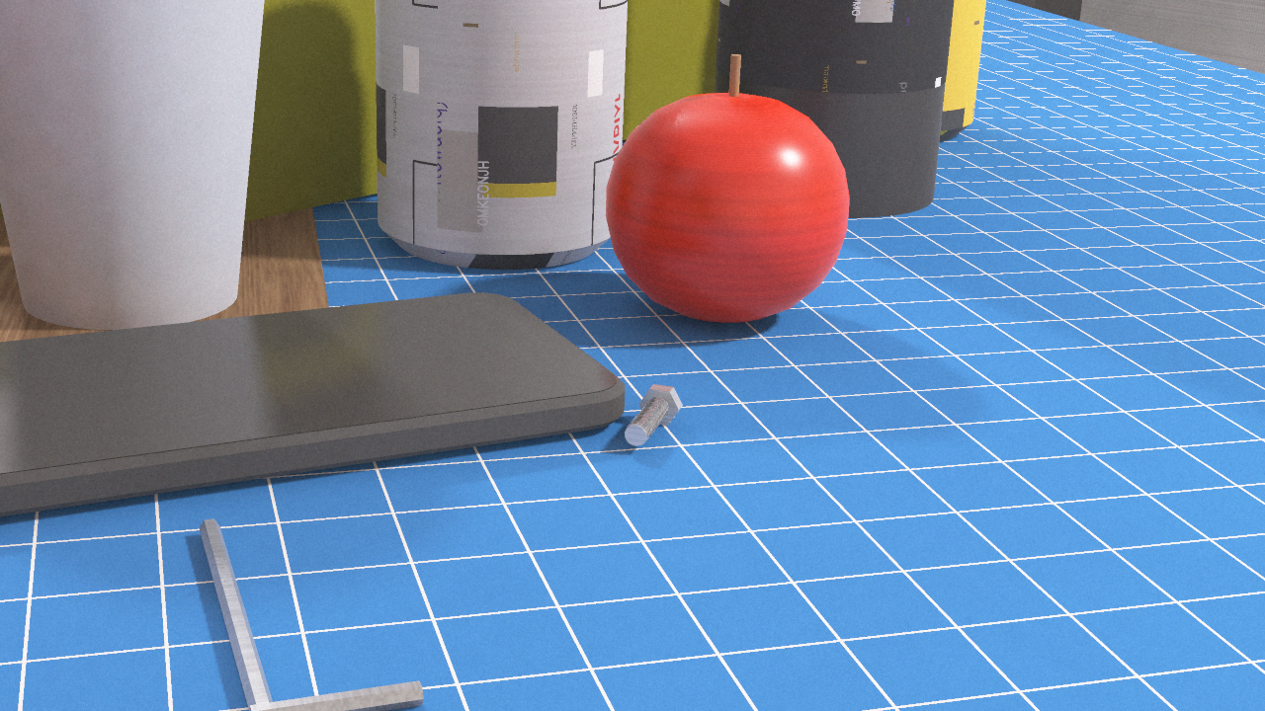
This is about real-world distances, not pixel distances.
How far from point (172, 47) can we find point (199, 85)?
0.01 m

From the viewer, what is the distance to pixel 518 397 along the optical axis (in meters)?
0.35

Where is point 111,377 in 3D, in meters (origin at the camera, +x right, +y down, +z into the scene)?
(-0.108, 0.005, 0.349)

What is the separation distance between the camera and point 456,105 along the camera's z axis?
44.7cm

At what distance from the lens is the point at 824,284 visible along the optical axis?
46.6 centimetres

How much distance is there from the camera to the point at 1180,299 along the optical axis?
0.47m

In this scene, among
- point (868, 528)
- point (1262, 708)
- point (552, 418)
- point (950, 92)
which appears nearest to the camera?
point (1262, 708)

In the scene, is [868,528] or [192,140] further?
[192,140]

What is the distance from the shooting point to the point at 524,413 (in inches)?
13.53

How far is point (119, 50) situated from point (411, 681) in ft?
0.61

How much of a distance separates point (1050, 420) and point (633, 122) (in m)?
0.29

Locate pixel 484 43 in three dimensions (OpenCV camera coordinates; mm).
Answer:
(-39, -82, 441)

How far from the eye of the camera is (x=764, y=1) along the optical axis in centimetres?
52.4

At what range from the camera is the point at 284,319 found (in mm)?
389

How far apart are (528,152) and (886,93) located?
0.13 meters

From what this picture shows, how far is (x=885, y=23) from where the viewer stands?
0.52 m

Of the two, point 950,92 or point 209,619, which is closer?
point 209,619

